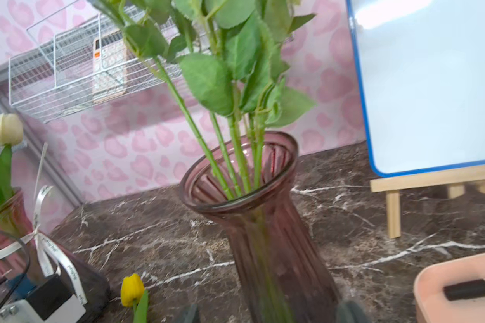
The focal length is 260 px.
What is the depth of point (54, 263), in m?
0.374
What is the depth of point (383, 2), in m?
0.305
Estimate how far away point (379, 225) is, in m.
0.388
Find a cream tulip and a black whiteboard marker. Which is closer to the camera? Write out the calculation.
Cream tulip: at (8, 124), depth ≈ 37.3 cm
Black whiteboard marker: at (477, 289), depth ≈ 26.4 cm
Depths: 26.4 < 37.3
Closer: black whiteboard marker
